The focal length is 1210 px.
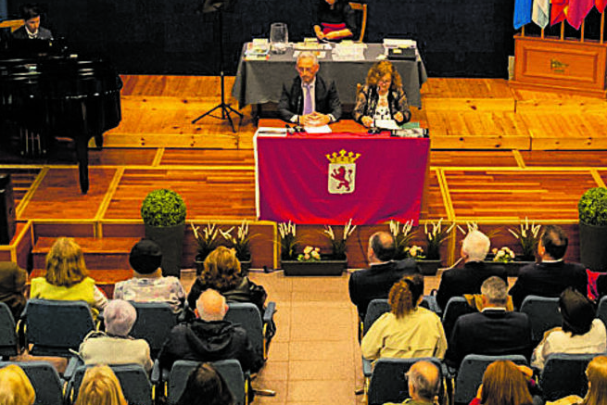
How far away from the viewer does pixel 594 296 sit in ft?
27.8

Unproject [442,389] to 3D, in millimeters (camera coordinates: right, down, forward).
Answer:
(773, 1037, 6735)

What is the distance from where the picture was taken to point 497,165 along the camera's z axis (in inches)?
443

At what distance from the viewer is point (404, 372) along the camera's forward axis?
6.59 m

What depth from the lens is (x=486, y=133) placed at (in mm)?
12082

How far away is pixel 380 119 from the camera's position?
393 inches

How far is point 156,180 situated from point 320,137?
72.0 inches

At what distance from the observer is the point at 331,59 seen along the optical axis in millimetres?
11730

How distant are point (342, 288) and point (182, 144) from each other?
292 cm

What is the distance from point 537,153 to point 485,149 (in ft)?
1.67

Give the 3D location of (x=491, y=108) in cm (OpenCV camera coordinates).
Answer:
(203, -101, 1294)

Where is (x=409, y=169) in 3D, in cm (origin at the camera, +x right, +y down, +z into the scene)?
(86, -27, 985)

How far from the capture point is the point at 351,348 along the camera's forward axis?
853cm

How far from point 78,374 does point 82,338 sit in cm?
77

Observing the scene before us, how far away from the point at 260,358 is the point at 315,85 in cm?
439

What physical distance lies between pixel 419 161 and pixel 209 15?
503 centimetres

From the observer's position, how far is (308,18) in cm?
1409

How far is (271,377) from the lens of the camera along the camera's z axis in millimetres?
8142
